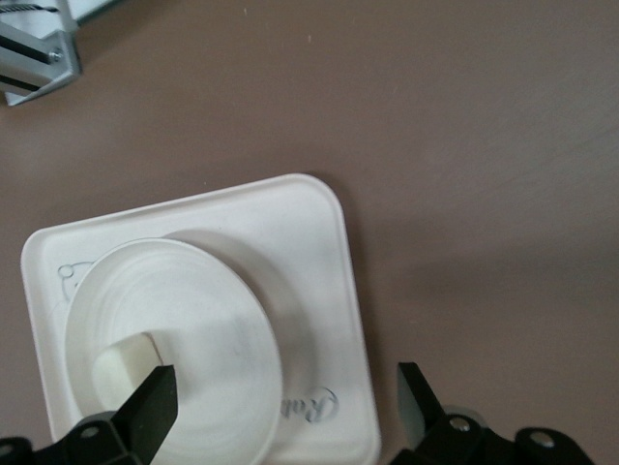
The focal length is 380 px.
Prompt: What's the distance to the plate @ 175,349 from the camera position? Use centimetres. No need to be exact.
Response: 31 cm

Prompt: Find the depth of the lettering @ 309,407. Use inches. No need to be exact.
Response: 11 in

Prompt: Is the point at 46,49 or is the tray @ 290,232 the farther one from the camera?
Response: the point at 46,49

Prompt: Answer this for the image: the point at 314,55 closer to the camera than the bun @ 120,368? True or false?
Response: true

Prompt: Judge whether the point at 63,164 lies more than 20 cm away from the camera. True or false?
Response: true

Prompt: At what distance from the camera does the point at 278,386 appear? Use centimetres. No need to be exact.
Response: 28 cm

